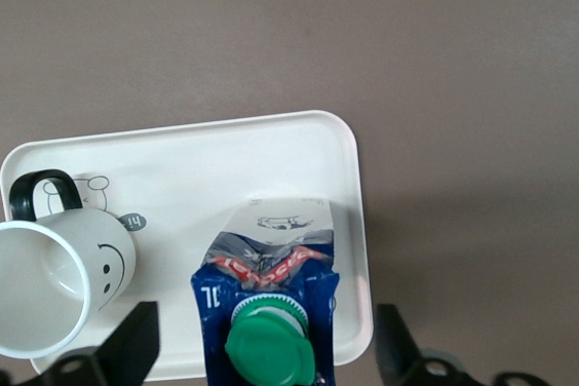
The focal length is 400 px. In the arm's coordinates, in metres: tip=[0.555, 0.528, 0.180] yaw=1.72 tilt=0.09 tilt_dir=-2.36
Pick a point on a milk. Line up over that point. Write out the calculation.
Milk: at (267, 318)
Spot straight below the gripper: (270, 316)
Offset right in the picture: about 0.001 m
Offset up in the picture: about 0.007 m
Picture right, in the arm's axes = (cos(yaw), sin(yaw)) = (cos(1.72), sin(1.72)) = (-0.149, 0.989)
Picture up, in the arm's axes = (-sin(yaw), cos(yaw)) = (-0.989, -0.149)
Move = offset right * picture right + offset up * picture up = 0.001 * (-0.149, 0.989) + 0.007 * (-0.989, -0.149) = (-0.007, 0.000) m
Goal = tip + move = (0.555, 0.528) + (-0.007, 0.000) = (0.548, 0.528) m
Distance to move = sqrt((-0.007)^2 + 0.000^2) = 0.007 m
Lined up before the move (within 0.02 m)? 0.007 < 0.02, so yes
